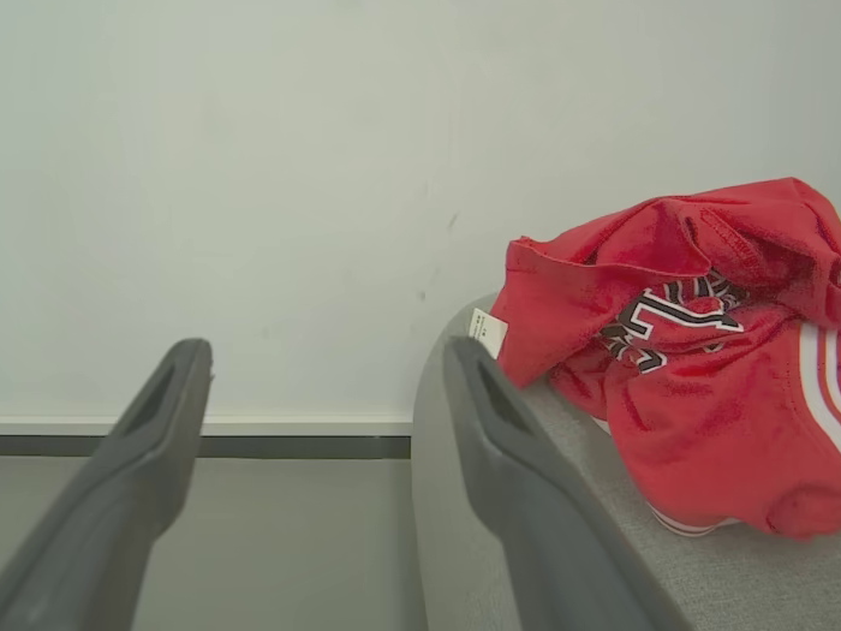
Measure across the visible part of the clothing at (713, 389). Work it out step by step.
Physical size ~ 15.6 cm
Endpoints: (683, 197), (734, 521)
Size in pixels = sqrt((734 - 683)**2 + (521 - 197)**2) = 328 px
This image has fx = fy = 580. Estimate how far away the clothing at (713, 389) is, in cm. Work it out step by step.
Depth = focal length * physical size / size in pixels = 580 * 15.6 / 328 = 27.6 cm
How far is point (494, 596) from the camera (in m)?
0.323
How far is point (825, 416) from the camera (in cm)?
25.1
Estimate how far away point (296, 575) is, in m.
0.672
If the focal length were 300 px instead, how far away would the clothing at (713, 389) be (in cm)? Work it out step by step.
Depth = focal length * physical size / size in pixels = 300 * 15.6 / 328 = 14.3 cm
